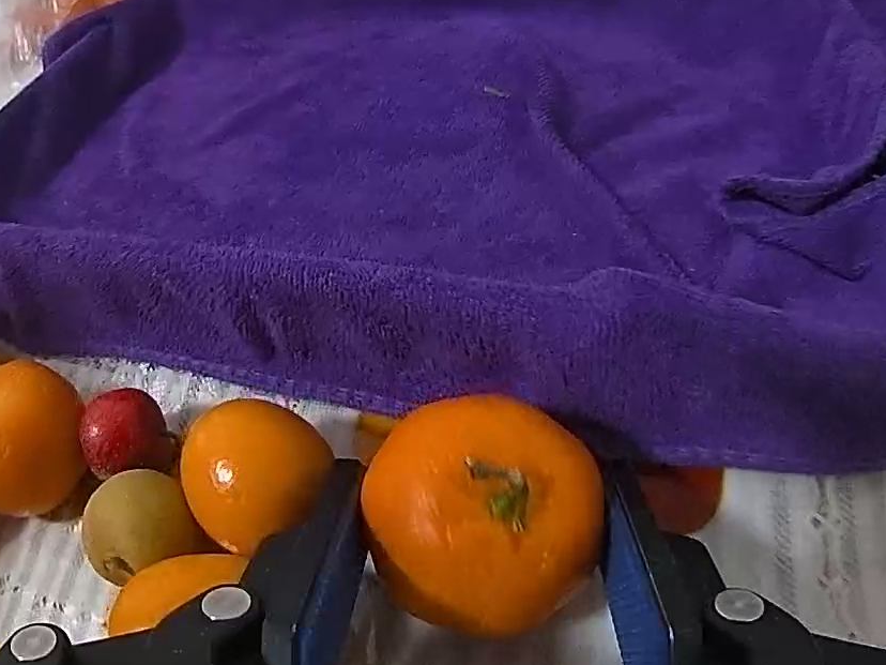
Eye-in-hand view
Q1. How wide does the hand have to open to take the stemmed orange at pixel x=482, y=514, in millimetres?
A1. 39

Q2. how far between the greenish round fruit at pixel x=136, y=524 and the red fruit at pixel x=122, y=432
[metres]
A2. 0.028

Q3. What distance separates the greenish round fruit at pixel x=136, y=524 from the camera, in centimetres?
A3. 11.2

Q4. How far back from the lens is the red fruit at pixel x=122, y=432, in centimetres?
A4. 13.1

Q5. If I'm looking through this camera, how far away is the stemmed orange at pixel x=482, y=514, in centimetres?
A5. 9.7

